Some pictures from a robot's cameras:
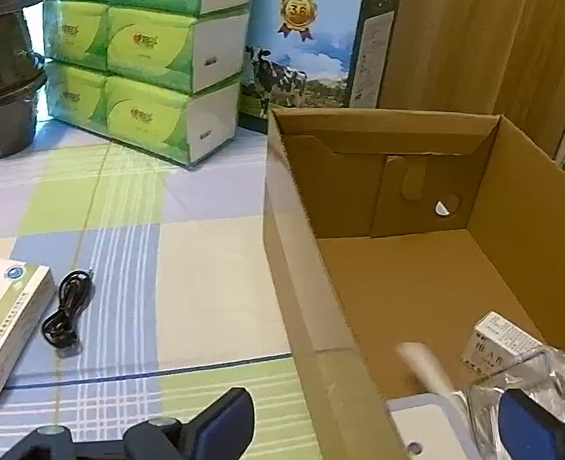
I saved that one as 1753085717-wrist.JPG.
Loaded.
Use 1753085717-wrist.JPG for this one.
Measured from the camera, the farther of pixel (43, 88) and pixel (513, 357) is pixel (43, 88).
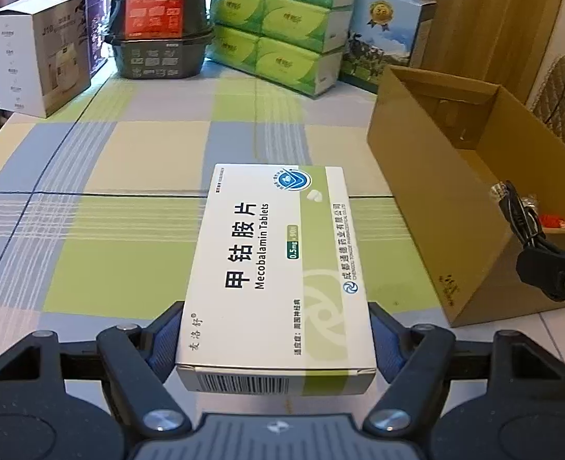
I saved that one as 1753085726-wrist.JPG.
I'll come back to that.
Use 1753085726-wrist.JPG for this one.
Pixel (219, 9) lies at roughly 66.5 cm from the camera.
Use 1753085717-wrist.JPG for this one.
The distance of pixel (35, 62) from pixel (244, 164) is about 29.9 cm.
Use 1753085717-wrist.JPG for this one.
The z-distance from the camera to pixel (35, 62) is 56.3 cm.
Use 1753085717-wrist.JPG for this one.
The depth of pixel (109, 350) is 36.0 cm.
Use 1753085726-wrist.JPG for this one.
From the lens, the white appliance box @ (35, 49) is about 45.0 cm away.
